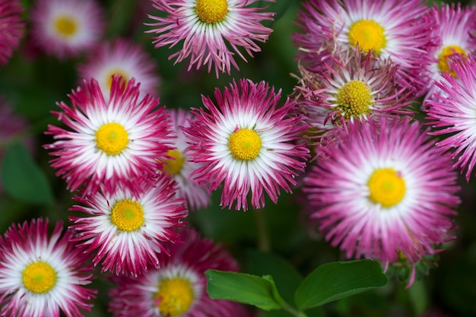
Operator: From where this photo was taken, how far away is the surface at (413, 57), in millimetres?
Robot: About 268 millimetres
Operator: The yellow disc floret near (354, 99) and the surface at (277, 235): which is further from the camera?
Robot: The surface at (277, 235)
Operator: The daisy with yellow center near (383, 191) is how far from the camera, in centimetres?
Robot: About 23.8 centimetres
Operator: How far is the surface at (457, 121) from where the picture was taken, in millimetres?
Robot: About 250 millimetres
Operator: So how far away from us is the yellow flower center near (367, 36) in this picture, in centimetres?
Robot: About 27.2 centimetres
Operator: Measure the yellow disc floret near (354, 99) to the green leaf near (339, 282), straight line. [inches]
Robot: About 2.1 inches
